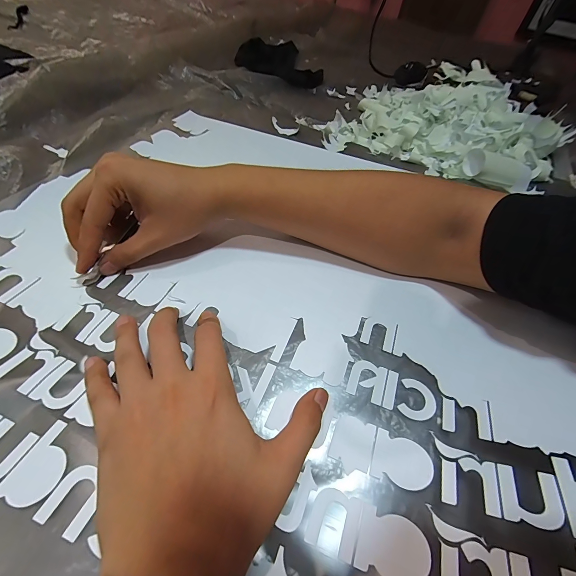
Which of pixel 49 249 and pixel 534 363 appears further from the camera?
pixel 49 249

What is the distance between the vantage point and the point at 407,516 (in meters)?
0.177

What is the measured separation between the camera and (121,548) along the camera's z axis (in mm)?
130

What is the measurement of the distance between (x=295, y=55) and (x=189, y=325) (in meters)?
0.770

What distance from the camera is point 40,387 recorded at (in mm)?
208

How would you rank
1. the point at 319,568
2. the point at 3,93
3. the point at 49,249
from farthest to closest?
the point at 3,93, the point at 49,249, the point at 319,568

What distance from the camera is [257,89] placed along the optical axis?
1.831ft

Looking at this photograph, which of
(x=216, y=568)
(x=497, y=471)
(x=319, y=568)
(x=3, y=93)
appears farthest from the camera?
(x=3, y=93)

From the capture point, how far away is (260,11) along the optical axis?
3.299 feet

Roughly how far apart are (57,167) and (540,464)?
527 millimetres

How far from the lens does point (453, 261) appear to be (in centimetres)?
26.7

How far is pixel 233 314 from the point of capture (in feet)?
0.859

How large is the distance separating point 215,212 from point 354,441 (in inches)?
8.50

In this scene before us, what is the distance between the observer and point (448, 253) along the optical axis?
0.872 feet

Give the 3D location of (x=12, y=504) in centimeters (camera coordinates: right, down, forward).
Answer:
(-15.1, 11.8, 16.5)

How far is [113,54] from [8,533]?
56.9cm

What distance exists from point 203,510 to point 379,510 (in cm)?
10.6

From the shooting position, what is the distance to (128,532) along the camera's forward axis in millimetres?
133

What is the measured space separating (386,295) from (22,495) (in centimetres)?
29.3

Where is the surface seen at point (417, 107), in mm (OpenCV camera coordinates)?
(210, -292, 488)

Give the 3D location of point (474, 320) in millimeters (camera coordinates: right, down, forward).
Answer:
(173, 30, 280)

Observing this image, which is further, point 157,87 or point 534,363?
point 157,87

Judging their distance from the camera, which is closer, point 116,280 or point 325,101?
point 116,280
